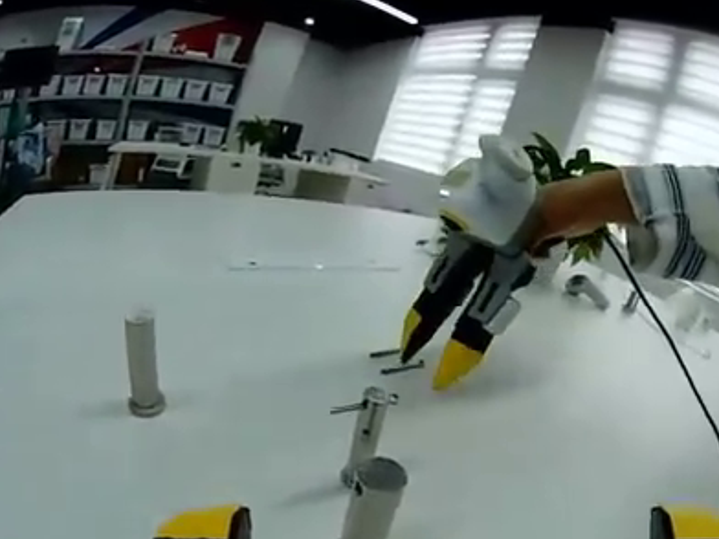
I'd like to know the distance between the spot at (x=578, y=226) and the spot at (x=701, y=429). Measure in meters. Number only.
0.36

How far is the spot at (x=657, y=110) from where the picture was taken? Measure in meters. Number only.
1.89

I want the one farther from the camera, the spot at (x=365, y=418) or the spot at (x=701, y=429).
spot at (x=701, y=429)

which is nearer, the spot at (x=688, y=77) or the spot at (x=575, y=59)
spot at (x=688, y=77)

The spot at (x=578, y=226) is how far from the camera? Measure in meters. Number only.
0.27

